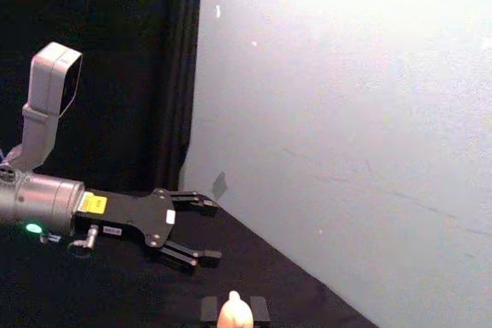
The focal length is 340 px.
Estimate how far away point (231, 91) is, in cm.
76.9
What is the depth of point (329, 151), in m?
0.529
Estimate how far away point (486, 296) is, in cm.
35.3
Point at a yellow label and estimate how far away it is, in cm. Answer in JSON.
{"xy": [94, 204], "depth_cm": 33.7}
